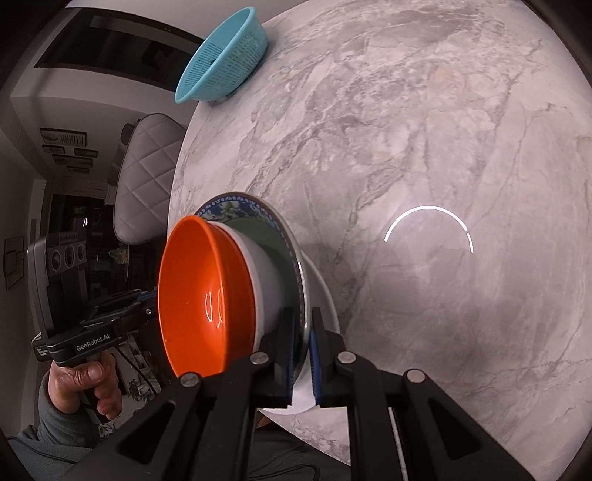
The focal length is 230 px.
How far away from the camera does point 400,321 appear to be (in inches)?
6.70

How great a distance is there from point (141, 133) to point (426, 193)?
85.0 centimetres

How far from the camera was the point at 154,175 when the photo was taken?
639mm

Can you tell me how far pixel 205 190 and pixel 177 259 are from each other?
252mm

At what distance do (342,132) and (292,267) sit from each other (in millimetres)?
169

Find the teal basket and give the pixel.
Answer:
[225, 59]

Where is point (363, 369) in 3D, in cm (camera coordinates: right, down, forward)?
(2.4, 4.1, 7.1)

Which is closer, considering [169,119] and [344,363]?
[344,363]

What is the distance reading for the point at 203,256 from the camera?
164 millimetres

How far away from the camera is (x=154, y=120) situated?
0.566 metres

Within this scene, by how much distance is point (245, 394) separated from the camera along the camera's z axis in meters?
0.061

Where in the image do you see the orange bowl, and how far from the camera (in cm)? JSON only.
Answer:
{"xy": [199, 292], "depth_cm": 17.4}

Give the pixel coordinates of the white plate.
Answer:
[326,296]

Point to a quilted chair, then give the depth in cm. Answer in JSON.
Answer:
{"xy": [144, 173], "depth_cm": 61.8}

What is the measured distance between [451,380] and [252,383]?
17.1 cm

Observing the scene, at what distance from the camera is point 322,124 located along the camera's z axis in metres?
0.223

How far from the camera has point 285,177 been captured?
9.99 inches

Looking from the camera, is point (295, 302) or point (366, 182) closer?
point (295, 302)

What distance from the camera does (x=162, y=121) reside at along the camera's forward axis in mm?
586

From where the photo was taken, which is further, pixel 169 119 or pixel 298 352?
pixel 169 119

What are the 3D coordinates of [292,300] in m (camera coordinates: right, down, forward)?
(-0.003, 0.024, 0.120)
